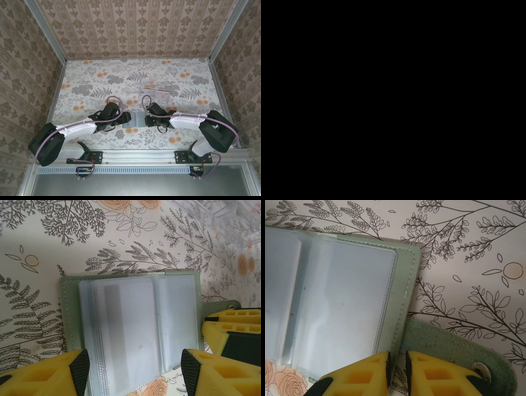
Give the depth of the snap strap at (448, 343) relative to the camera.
0.090 meters
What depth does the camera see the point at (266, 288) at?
0.117 meters
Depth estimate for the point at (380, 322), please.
0.097 meters
